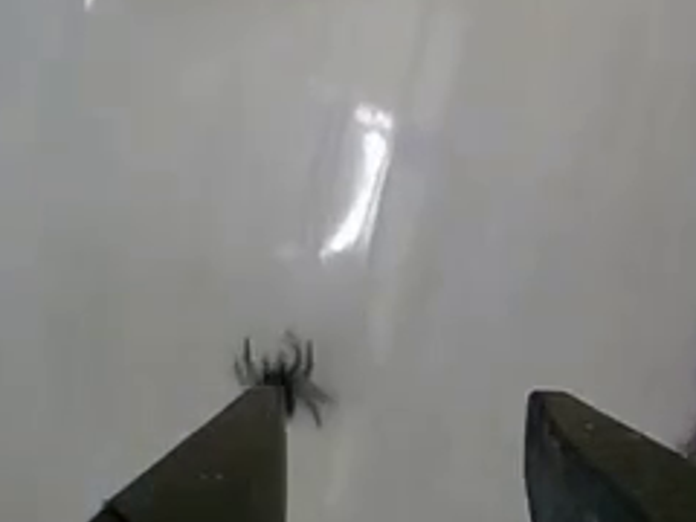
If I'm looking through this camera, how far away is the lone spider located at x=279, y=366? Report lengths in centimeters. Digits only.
29.4
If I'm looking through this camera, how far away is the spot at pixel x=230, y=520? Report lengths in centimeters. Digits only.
7.3
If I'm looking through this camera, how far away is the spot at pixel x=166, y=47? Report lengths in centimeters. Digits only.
29.0
